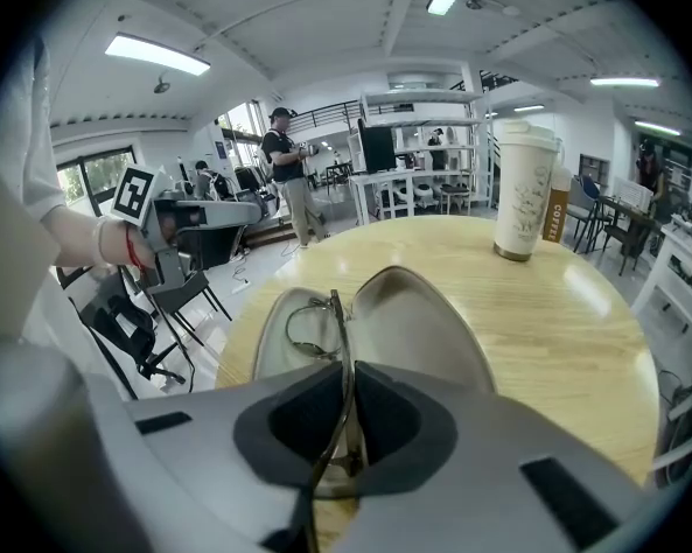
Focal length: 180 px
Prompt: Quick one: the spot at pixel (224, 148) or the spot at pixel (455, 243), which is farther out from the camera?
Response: spot at pixel (224, 148)

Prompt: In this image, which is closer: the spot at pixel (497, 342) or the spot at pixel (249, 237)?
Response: spot at pixel (497, 342)

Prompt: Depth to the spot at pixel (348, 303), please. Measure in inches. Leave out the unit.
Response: 8.5

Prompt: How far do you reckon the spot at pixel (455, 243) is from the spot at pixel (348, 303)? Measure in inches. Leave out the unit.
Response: 9.1

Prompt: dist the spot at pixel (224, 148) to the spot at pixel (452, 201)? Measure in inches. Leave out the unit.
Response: 203.7

